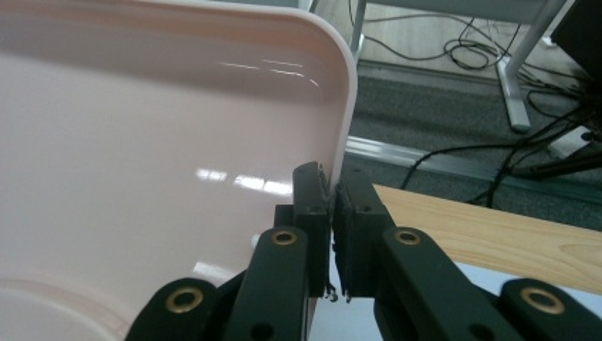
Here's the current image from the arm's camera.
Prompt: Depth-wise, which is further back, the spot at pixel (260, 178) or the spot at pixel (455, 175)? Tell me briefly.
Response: The farther one is the spot at pixel (455, 175).

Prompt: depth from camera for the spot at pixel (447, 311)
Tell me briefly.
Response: Close to 5.0 cm.

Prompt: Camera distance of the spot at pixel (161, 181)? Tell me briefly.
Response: It's about 17.3 cm away.

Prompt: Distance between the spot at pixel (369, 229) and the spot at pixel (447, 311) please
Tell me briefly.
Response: Approximately 2.9 cm.

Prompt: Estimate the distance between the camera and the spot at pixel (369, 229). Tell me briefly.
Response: That's 7.7 cm.

